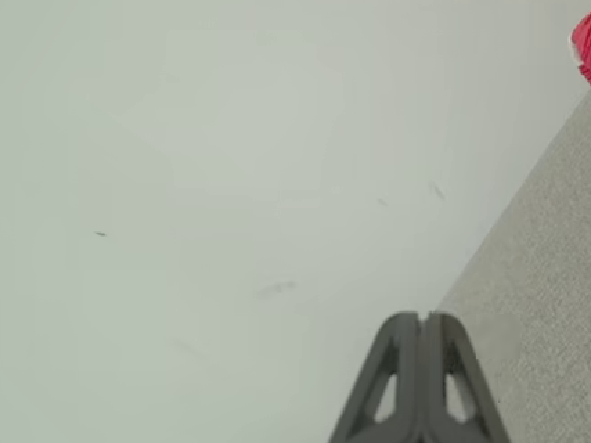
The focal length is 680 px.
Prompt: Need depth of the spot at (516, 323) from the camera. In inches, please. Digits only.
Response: 12.7

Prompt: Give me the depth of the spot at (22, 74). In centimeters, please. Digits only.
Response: 45.8

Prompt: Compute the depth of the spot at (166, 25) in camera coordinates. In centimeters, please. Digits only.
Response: 46.3

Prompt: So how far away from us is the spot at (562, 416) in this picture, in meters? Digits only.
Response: 0.249

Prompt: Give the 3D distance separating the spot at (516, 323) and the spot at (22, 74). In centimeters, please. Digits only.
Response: 33.5

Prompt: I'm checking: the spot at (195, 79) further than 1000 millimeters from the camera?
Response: no

